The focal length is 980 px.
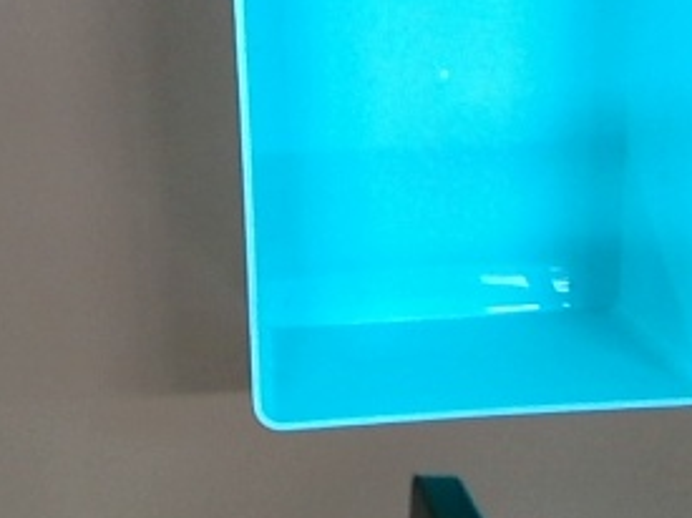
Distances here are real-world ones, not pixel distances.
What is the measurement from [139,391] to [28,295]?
0.300 feet

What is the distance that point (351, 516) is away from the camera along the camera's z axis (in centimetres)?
65.8

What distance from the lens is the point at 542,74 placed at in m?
0.574

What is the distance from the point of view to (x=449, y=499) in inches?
5.68

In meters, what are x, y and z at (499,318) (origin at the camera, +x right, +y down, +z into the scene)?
(0.090, 0.034, 0.618)

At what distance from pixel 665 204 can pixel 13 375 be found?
391mm

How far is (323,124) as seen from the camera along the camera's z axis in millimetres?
565

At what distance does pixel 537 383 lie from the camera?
0.548 m

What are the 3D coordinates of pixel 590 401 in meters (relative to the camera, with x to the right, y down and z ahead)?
(0.122, 0.071, 0.535)

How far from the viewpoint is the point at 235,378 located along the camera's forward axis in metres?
0.613

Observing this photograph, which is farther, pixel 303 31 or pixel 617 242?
pixel 617 242

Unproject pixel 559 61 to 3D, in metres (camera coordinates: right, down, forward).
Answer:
(0.121, -0.114, 0.573)

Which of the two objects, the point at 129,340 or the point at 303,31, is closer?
the point at 303,31

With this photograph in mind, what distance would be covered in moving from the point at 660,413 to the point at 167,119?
36.3cm

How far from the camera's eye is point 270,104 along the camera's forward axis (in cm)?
55.6

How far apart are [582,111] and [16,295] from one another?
1.154 feet

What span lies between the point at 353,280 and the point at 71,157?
18.4 cm

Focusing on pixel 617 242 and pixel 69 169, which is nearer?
pixel 69 169

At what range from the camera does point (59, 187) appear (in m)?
0.554

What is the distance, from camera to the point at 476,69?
56.7 cm

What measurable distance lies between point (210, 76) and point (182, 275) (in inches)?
4.80
